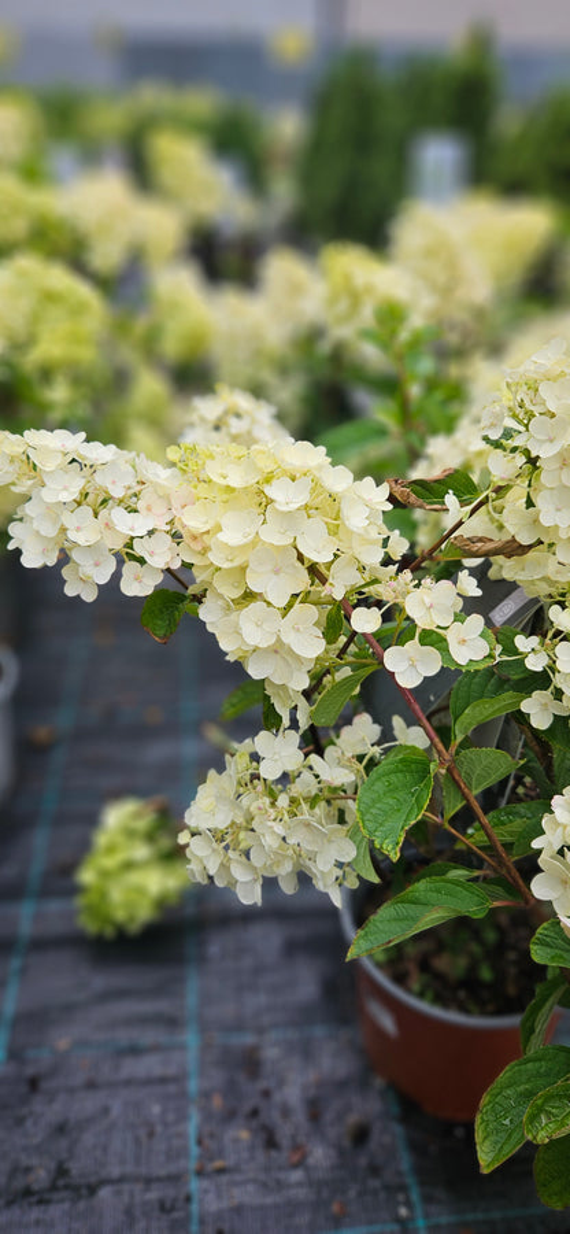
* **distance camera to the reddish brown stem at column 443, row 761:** 69.7 centimetres
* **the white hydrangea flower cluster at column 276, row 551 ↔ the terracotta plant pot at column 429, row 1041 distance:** 47.6 centimetres
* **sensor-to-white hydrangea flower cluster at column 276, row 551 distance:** 65.4 centimetres
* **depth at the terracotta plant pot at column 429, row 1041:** 91.9 centimetres
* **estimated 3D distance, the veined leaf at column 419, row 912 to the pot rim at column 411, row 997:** 24.1 centimetres
